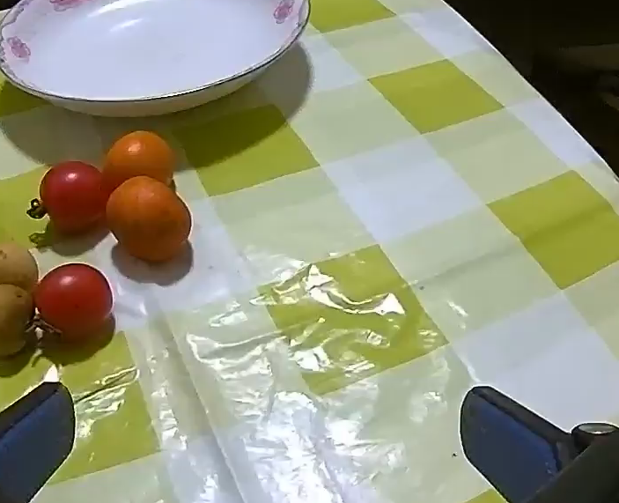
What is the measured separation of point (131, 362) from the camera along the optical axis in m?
0.226

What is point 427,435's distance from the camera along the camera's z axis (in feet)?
0.685

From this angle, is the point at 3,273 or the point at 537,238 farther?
the point at 537,238

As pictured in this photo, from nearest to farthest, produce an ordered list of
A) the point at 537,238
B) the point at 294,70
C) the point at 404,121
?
the point at 537,238 < the point at 404,121 < the point at 294,70

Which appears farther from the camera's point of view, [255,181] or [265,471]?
[255,181]

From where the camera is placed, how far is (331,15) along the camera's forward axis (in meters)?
0.400

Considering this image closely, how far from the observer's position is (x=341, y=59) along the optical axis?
0.366m

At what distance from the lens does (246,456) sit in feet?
0.664

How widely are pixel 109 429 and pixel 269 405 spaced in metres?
0.055

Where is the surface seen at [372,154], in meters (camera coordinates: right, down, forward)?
(0.030, -0.046, 0.308)

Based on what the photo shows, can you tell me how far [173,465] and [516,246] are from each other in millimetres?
163

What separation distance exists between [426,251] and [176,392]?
115 millimetres

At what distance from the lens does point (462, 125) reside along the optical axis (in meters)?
0.324

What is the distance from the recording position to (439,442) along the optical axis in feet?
0.678

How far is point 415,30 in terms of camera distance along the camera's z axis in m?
0.389

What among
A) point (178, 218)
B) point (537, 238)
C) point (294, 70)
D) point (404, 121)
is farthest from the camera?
point (294, 70)

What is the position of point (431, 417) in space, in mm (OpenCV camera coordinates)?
(41, 56, 213)

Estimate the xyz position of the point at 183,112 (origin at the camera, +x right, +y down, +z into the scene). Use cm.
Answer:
(-6.5, -7.2, 32.9)

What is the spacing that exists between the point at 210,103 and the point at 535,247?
18.0 centimetres

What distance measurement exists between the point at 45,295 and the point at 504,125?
0.771ft

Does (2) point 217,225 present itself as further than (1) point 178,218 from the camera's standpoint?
Yes

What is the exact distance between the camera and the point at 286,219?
0.277m
